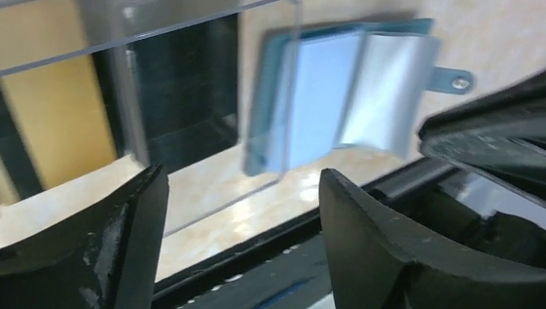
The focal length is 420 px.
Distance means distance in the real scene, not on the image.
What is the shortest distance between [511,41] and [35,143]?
495 millimetres

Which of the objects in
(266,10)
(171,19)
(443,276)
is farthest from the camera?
(266,10)

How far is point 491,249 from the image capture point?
1.484 feet

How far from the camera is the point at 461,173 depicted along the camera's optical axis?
0.570m

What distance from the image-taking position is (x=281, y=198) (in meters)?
0.344

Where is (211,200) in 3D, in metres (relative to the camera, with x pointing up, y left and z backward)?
(-0.031, 0.042, -0.287)

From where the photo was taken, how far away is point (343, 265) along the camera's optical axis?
0.381 feet

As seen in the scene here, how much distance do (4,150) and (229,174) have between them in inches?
5.70

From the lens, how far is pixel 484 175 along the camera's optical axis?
195 millimetres

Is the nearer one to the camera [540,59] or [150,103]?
[150,103]

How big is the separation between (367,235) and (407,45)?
0.791 ft

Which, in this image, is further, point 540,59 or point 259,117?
point 540,59

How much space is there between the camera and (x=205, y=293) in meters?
0.343

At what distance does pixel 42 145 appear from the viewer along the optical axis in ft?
0.585

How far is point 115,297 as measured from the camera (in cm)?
8.9

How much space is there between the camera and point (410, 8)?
0.320 metres

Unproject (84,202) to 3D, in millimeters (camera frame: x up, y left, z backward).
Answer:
(-26, 102, -220)

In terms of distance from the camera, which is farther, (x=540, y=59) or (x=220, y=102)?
(x=540, y=59)

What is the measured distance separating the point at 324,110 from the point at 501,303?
0.251 m

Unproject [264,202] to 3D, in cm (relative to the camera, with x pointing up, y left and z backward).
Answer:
(-3.6, 0.8, -33.0)

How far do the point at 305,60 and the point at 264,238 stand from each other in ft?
0.553

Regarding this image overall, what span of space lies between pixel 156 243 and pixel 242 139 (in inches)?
5.96

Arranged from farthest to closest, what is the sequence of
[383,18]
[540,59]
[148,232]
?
[540,59] > [383,18] > [148,232]
